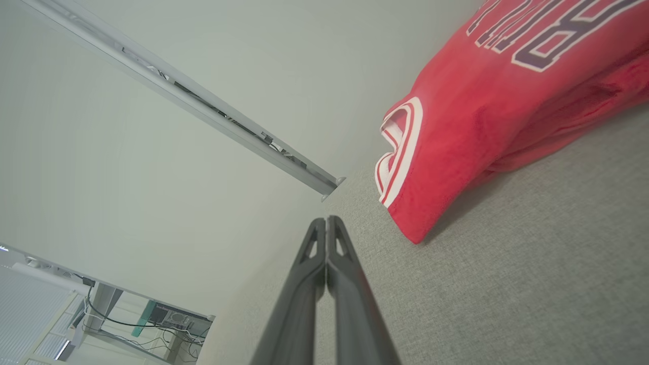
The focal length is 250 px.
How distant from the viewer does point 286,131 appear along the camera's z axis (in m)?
0.649

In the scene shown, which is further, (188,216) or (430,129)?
(188,216)

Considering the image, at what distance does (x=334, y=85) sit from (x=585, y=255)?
0.547m

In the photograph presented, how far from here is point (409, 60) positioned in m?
0.554

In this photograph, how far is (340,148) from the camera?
0.691 meters

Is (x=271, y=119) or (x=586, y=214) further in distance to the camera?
(x=271, y=119)

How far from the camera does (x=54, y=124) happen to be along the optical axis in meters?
0.566

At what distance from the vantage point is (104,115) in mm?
570

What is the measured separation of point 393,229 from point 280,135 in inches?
19.06

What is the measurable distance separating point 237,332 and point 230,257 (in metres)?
0.467

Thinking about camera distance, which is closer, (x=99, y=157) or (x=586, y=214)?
(x=586, y=214)

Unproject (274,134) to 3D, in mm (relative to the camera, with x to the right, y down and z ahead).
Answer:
(-129, -125, 650)

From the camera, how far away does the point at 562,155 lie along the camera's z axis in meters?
0.153

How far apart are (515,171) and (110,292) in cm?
142.5

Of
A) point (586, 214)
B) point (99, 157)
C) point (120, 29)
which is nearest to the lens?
point (586, 214)

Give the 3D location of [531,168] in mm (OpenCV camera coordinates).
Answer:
(140, -9, 165)

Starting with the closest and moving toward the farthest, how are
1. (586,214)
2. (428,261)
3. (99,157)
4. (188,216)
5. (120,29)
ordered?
1. (586,214)
2. (428,261)
3. (120,29)
4. (99,157)
5. (188,216)

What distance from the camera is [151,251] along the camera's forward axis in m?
0.840

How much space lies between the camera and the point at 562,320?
0.378ft

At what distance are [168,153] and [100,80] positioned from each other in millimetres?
209

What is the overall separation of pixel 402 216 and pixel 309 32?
47.1 cm

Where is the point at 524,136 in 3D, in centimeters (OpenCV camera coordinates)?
(13.2, -3.0, 16.1)

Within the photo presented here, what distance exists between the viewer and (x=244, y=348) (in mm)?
397
